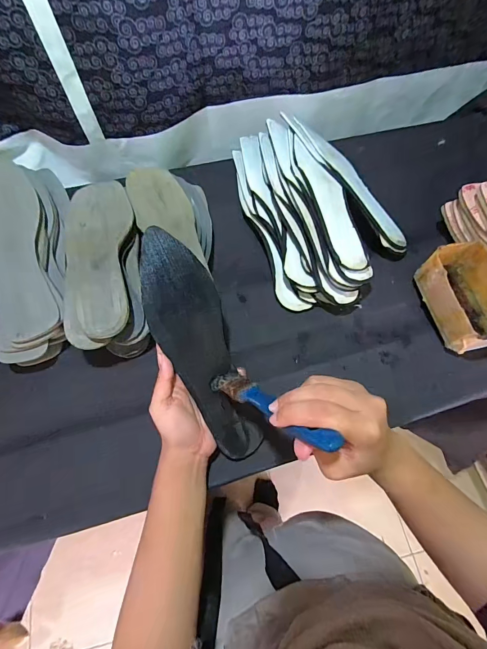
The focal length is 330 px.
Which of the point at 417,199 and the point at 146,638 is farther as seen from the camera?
the point at 417,199

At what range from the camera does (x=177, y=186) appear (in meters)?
0.47

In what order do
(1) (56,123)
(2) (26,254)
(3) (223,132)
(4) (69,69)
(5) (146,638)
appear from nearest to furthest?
(5) (146,638) < (2) (26,254) < (4) (69,69) < (1) (56,123) < (3) (223,132)

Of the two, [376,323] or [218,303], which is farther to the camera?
[376,323]

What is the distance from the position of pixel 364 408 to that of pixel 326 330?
0.699 feet

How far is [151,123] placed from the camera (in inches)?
24.01

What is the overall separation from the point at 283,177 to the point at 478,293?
0.30 meters

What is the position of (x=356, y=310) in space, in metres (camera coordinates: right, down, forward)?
(0.154, -0.019, 0.454)

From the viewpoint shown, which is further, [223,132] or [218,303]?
[223,132]

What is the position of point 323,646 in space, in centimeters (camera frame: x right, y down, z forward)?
(5.1, 20.5, 21.1)

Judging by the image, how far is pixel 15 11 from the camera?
1.445ft

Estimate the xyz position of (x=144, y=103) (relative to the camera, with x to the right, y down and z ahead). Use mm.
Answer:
(-173, -384, 576)

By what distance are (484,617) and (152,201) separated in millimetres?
587

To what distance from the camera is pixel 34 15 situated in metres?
0.45

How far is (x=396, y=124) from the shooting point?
80.7 centimetres

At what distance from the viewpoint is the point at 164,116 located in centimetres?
61.2

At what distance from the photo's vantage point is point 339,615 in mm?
231

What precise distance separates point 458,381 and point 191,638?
1.325 ft

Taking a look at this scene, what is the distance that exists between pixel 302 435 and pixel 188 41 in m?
0.64

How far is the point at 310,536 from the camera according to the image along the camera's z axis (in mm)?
420

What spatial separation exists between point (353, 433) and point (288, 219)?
1.028ft

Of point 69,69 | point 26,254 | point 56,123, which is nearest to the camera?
point 26,254

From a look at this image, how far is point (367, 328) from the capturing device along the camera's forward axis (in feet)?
1.47
